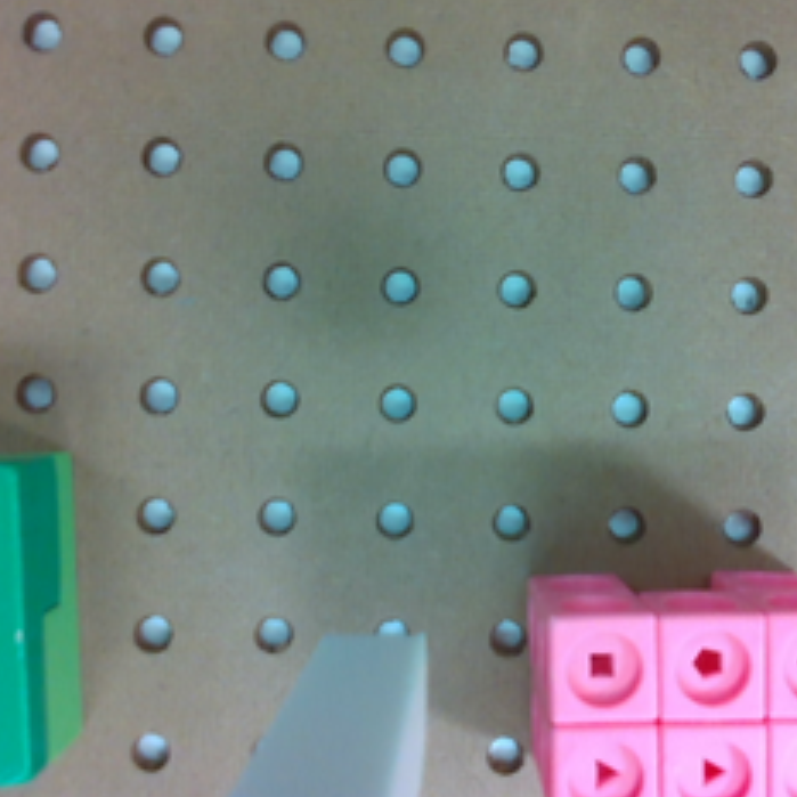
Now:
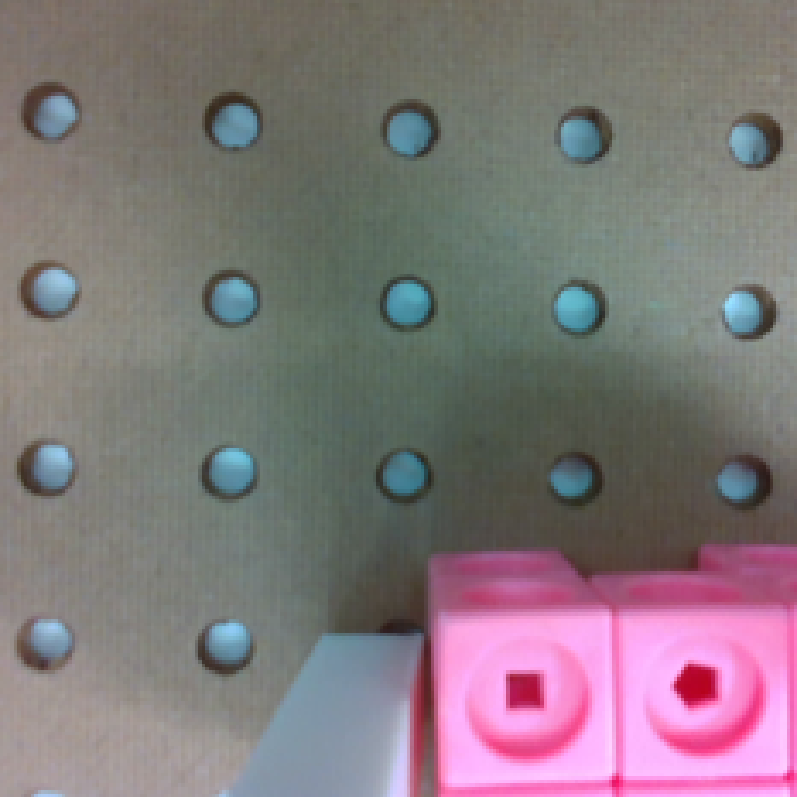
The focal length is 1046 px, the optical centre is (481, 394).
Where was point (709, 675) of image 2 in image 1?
[716, 656]
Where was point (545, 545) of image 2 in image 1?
[606, 570]
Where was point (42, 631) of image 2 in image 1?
[270, 626]
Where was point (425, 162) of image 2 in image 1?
[527, 311]
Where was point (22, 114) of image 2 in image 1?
[262, 283]
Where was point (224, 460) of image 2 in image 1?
[390, 511]
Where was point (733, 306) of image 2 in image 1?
[735, 406]
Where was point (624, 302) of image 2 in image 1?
[660, 405]
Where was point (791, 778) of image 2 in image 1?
[767, 721]
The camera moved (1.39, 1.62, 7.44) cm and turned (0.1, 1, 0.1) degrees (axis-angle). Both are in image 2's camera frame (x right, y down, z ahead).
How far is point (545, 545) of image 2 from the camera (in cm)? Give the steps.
Match in image 1: (606, 570)
Lens distortion: small
Without the rotation = (606, 570) rotated by (-0.1, -1, -0.1) degrees = (588, 571)
Shift in x = 588 - 545 = 43 px
Pixels from centre = 588 - 481 = 107 px
Depth = (focal length * move right - pixels from centre * move ahead) / shift = (1046 * 1.39 - 107 * 7.44) / 43 = (1453.94 - 796.08) / 43 = 657.86 / 43 = 15.3 cm
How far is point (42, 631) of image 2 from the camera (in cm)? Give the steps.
Match in image 1: (270, 626)
Lens distortion: small
Without the rotation = (270, 626) rotated by (-0.1, -1, -0.1) degrees = (251, 629)
Shift in x = 251 - 42 = 209 px
Pixels from centre = 251 - 481 = -230 px
Depth = (focal length * move right - pixels from centre * move ahead) / shift = (1046 * 1.39 - (-230) * 7.44) / 209 = (1453.94 - (-1711.2)) / 209 = 3165.14 / 209 = 15.1 cm
